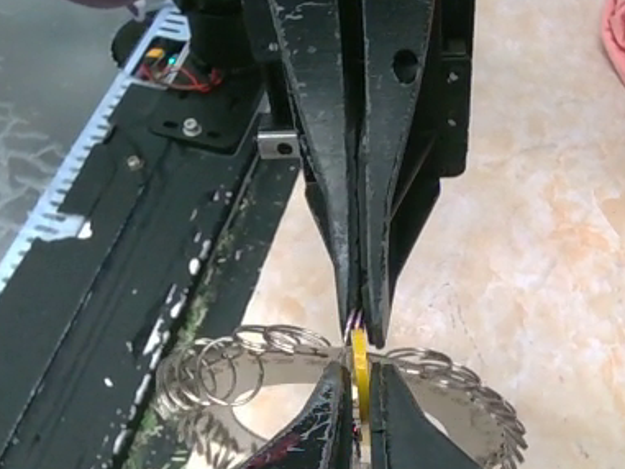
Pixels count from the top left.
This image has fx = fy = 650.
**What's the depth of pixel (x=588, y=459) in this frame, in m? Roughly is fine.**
0.37

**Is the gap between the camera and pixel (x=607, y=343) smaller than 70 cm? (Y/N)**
Y.

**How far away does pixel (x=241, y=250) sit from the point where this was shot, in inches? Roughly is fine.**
19

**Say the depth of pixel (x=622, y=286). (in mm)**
431

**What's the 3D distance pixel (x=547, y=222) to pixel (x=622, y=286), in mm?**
71

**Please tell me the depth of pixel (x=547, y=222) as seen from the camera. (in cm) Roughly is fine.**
46

